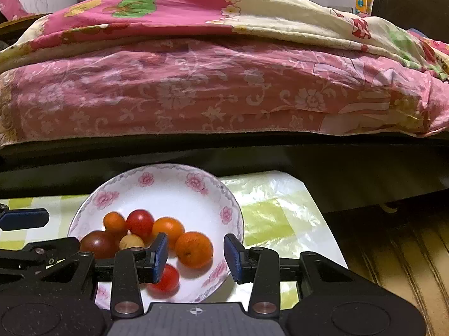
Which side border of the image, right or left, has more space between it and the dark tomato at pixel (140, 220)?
right
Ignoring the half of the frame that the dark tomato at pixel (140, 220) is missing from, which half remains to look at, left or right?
left
